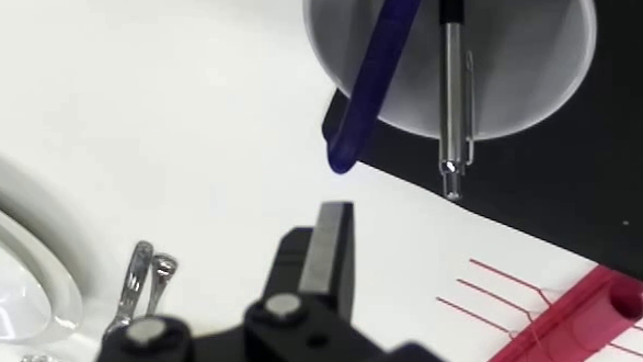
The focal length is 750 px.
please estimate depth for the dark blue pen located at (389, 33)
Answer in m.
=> Around 0.240m
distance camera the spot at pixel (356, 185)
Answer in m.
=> Around 0.441m
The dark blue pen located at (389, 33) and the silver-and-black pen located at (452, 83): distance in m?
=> Around 0.027m
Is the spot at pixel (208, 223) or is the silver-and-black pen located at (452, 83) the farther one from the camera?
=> The spot at pixel (208, 223)
